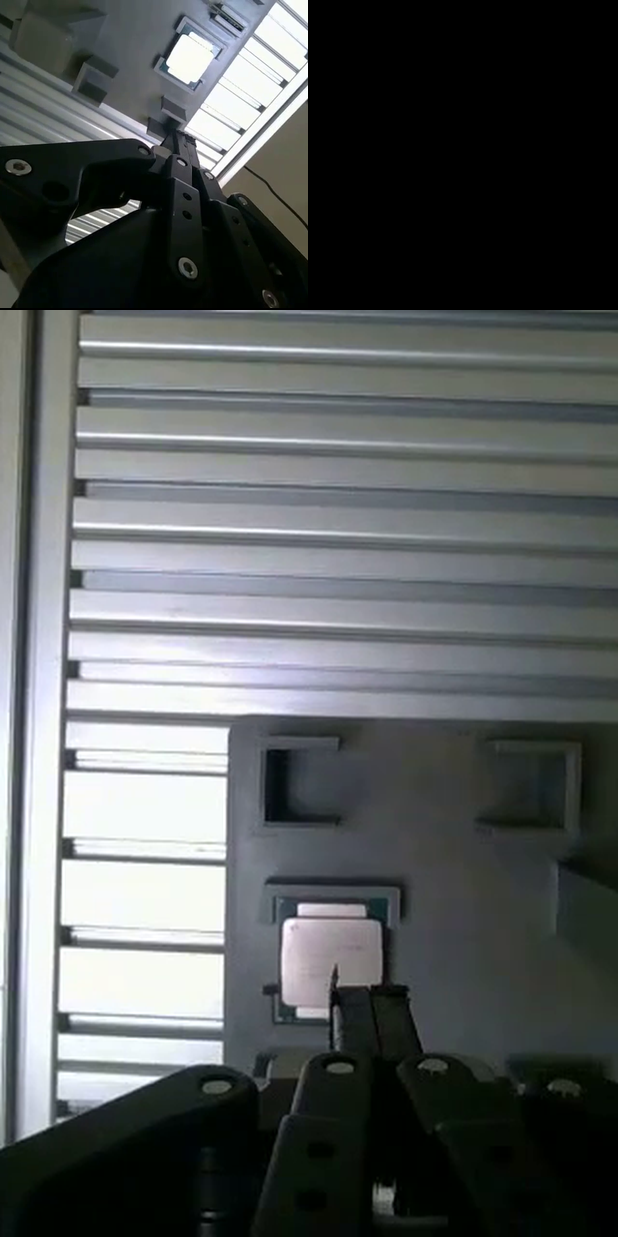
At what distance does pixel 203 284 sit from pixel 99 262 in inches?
1.01

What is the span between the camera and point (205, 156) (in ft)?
1.199

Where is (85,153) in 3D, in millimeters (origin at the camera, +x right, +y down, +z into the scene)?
(-24, 0, 91)

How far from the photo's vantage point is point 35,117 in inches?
13.55

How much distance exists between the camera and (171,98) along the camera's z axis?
31.4cm

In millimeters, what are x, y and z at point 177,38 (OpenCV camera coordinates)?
(26, -128, 277)

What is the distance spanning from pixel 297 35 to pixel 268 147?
108.8cm

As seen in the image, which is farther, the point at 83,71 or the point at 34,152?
the point at 83,71

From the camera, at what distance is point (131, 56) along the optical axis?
11.44 inches

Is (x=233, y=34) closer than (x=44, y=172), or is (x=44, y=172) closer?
(x=44, y=172)

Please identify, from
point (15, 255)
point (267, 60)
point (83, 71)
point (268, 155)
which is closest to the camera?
point (15, 255)

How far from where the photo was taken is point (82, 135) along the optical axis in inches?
14.01

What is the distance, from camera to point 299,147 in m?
1.258

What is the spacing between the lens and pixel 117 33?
0.916ft

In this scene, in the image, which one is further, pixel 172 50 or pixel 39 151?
pixel 172 50

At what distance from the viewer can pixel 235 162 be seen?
1.205 feet

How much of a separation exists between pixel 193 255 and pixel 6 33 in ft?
1.071

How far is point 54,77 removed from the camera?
0.314 m

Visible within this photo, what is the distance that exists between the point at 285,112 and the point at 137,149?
0.929 feet

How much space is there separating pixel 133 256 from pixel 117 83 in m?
0.268

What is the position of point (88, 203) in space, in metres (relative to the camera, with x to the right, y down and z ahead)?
(-0.024, 0.018, 0.096)

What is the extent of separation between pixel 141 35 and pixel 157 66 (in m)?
0.037

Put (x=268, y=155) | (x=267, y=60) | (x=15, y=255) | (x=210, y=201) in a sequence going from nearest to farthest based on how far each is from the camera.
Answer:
1. (x=15, y=255)
2. (x=210, y=201)
3. (x=267, y=60)
4. (x=268, y=155)
